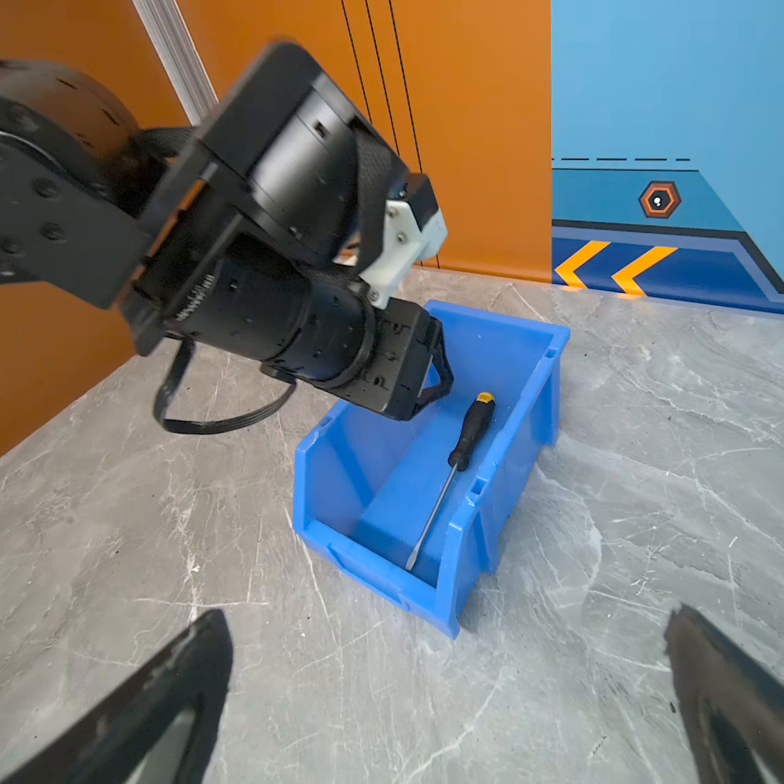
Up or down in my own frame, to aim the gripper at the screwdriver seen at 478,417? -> It's down in the gripper's frame.
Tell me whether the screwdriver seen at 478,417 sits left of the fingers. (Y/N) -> N.
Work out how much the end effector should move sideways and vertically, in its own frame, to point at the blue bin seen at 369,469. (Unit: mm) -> Go 73 mm left and 171 mm down.
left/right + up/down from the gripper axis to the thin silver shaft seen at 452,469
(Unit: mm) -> It's 6 mm right and 182 mm down.
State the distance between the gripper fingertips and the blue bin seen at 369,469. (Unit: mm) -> About 332 mm straight-line.
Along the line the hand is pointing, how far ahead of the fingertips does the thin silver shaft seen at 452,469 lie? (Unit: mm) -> Looks like 288 mm.
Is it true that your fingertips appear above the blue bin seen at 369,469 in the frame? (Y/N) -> N.
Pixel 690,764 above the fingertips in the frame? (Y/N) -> N.
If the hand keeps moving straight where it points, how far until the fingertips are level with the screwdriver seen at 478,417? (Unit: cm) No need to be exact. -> Roughly 32 cm.
